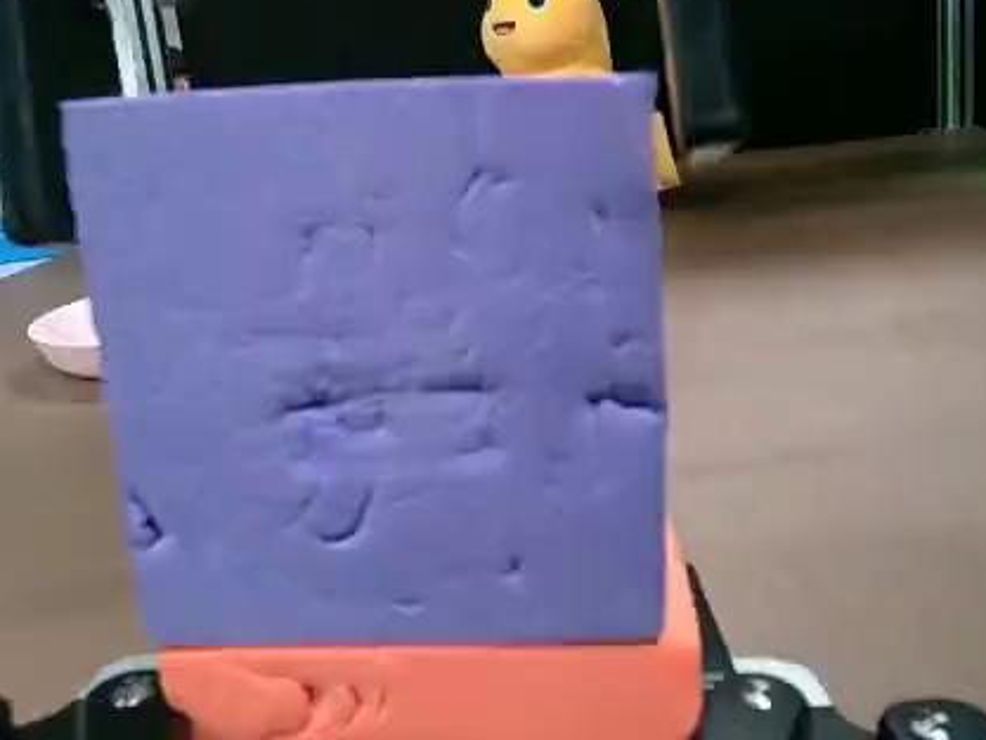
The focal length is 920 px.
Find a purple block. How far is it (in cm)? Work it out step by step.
Location: (374, 296)
Edge pixels: (359, 83), (382, 642)
Apparent size = √((382 - 359)² + (642 - 83)²) = 559 px
Physical size ≈ 5.9 cm
Distance from the camera = focal length · physical size / apparent size = 920 · 5.9 / 559 = 9.7 cm
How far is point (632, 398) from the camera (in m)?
0.094
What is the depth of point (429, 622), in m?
0.099
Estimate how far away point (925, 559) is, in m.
0.224
